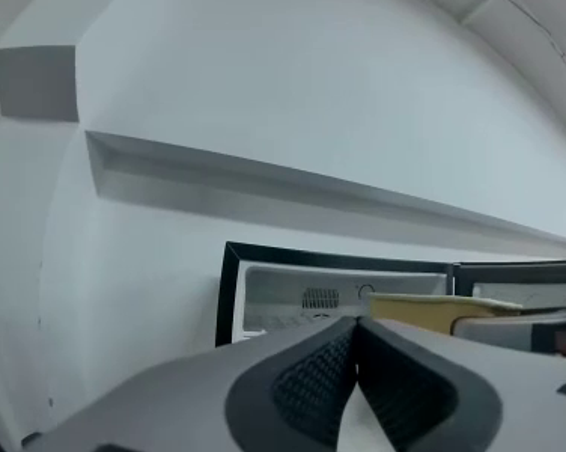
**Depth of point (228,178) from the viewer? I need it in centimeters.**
The camera sees point (228,178) at a depth of 76.7 cm.

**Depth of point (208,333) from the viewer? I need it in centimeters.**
The camera sees point (208,333) at a depth of 69.2 cm.

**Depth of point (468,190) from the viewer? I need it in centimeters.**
The camera sees point (468,190) at a depth of 74.6 cm.

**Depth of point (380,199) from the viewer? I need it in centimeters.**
The camera sees point (380,199) at a depth of 78.5 cm.

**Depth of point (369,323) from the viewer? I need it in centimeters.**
The camera sees point (369,323) at a depth of 9.6 cm.

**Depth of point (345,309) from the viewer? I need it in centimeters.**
The camera sees point (345,309) at a depth of 53.3 cm.

